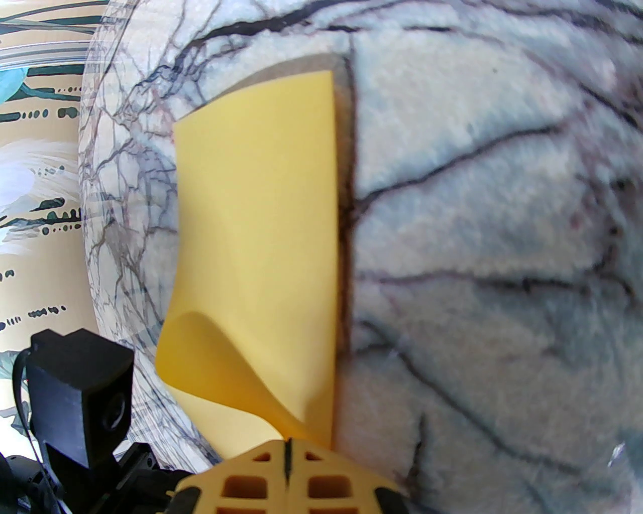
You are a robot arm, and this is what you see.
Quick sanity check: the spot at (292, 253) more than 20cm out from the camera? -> No
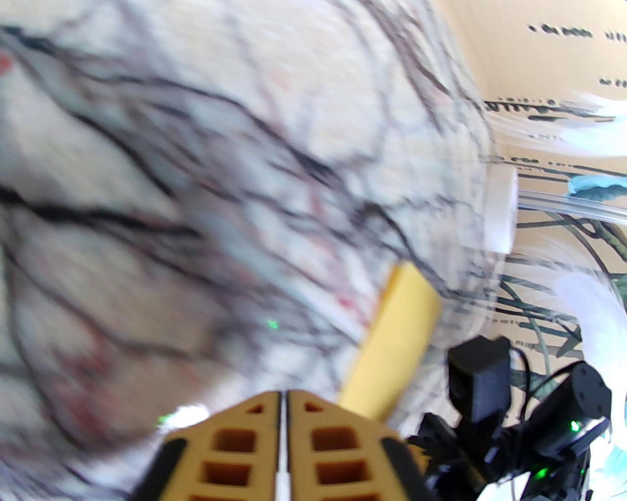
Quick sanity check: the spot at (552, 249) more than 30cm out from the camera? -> Yes
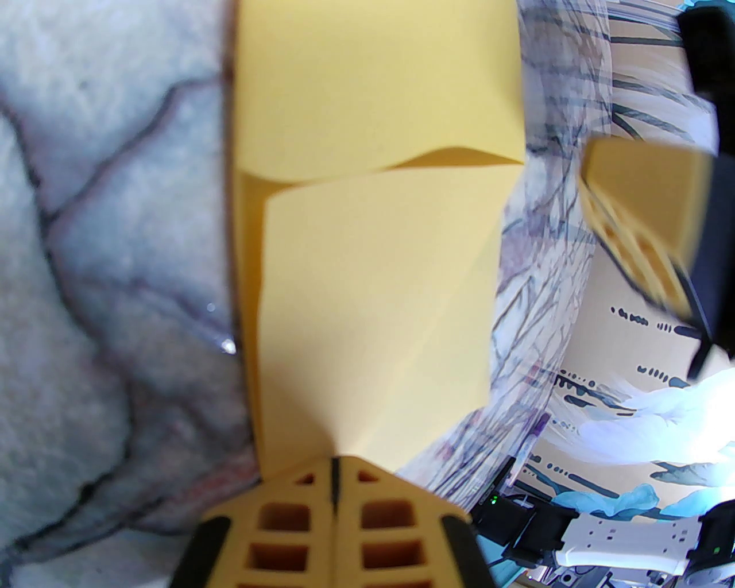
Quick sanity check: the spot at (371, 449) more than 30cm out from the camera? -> No
